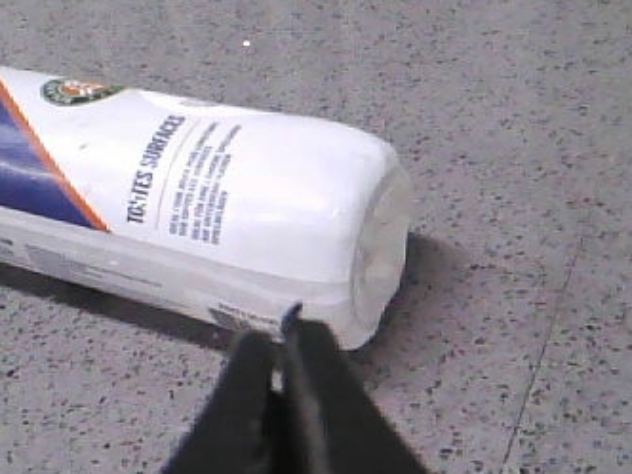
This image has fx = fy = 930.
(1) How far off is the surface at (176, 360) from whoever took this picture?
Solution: Looks like 32.5 cm.
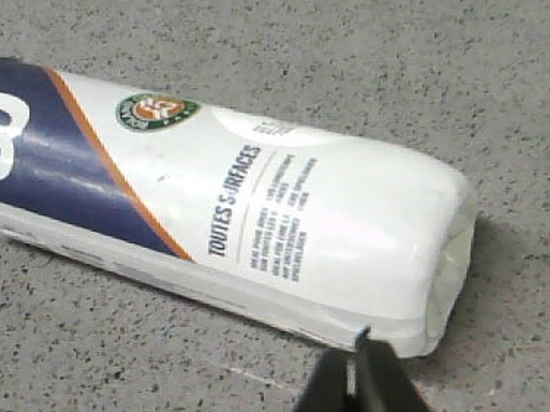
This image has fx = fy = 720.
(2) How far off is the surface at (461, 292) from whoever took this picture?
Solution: Looks like 27.5 cm.
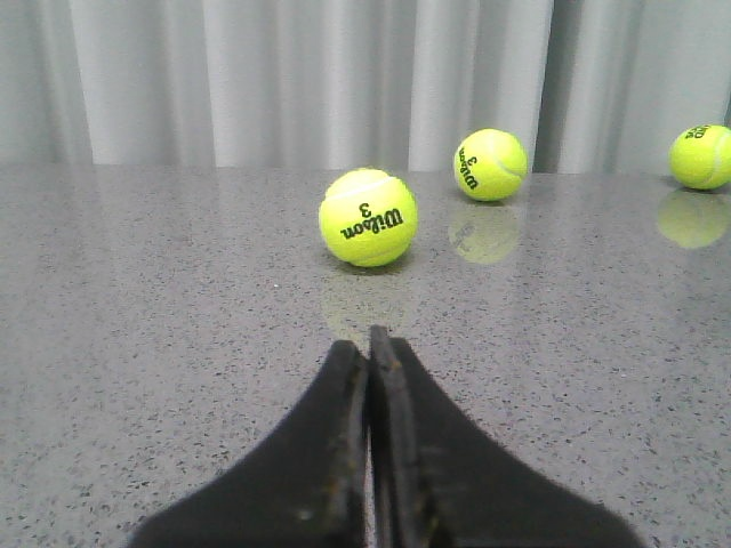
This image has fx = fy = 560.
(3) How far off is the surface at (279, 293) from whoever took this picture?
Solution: Looks like 36.6 cm.
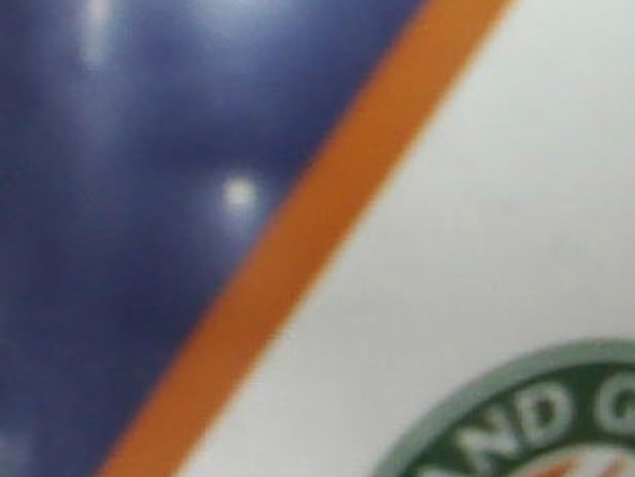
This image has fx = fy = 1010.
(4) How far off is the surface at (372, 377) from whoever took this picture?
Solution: Looks like 6.1 cm.
